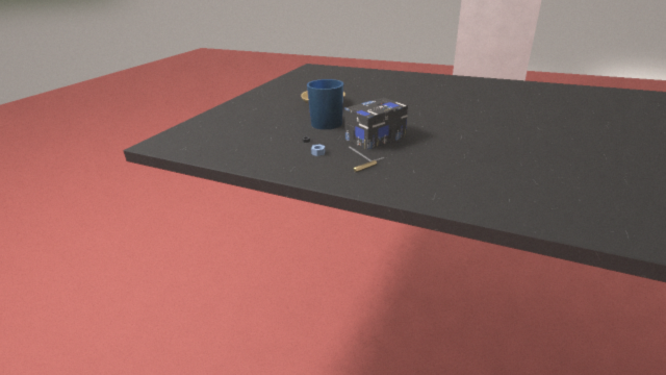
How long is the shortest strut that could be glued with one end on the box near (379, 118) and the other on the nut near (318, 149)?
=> 3 inches
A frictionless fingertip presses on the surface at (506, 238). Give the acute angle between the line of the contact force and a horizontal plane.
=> 0°
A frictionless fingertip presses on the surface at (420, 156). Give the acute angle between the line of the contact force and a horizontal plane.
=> 90°
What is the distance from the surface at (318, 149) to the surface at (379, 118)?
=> 6 inches
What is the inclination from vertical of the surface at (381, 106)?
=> 89°
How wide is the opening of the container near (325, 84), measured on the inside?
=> 3 inches
